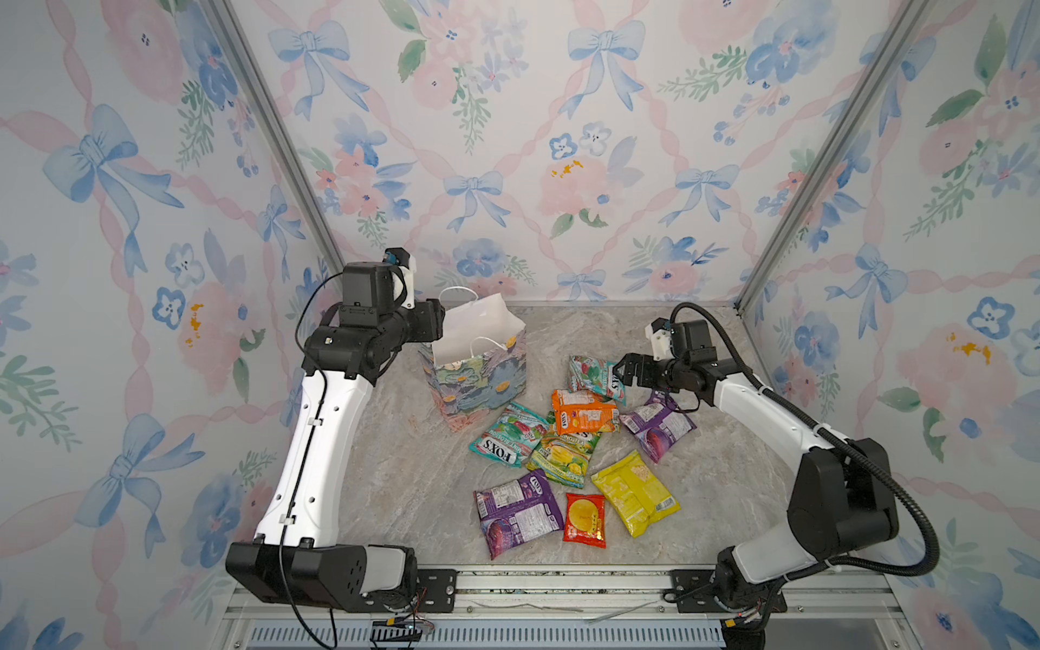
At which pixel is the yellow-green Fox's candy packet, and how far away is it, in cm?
(564, 459), 88.9 cm
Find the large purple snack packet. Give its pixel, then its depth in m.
(515, 512), 0.820 m
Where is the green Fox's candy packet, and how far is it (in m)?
(513, 439), 0.914 m
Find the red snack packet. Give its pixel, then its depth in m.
(585, 514), 0.835 m
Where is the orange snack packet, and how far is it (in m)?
(587, 412), 0.958 m
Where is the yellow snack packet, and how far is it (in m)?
(643, 499), 0.839 m
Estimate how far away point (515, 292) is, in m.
1.238
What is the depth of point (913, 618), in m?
0.721
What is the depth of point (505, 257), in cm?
114.9
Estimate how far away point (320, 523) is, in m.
0.397
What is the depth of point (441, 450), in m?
0.934
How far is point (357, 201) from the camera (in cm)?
100.4
